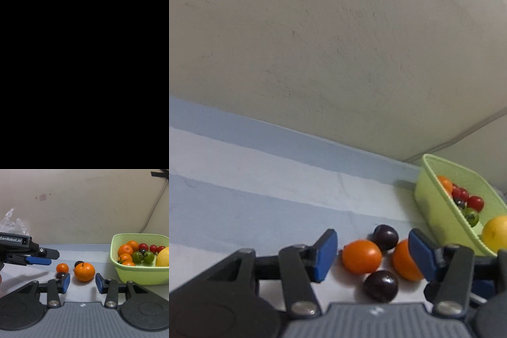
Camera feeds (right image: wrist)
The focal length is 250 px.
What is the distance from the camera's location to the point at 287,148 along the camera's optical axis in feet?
0.858

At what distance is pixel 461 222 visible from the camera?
0.219 meters

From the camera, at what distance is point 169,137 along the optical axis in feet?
0.605

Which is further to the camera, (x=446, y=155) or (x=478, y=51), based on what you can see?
(x=446, y=155)

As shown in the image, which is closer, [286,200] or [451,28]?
[286,200]

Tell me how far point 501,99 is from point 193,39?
44.3 cm

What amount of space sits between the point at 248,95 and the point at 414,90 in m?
0.205

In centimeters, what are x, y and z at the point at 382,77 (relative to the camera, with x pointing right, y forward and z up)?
(5.1, 27.7, 11.0)

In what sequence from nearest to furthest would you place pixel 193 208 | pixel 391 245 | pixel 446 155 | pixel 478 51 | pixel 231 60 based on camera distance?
1. pixel 193 208
2. pixel 391 245
3. pixel 231 60
4. pixel 478 51
5. pixel 446 155

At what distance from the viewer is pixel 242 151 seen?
222mm

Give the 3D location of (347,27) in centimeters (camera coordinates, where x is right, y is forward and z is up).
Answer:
(0.5, 22.6, 14.7)

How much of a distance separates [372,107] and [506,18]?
23.0cm

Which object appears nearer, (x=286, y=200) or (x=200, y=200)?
(x=200, y=200)

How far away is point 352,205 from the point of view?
0.782 ft

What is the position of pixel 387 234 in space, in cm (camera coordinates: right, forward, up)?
(4.1, 20.1, -5.6)

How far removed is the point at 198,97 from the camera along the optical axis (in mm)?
239

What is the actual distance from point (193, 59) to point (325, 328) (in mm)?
267

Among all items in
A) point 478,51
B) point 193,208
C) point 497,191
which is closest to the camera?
point 193,208

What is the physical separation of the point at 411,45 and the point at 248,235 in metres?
0.255

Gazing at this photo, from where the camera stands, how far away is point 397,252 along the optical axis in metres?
0.192

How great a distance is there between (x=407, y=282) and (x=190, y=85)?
29.7 centimetres

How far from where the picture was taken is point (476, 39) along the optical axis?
0.250 meters

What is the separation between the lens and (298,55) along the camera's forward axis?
0.239m
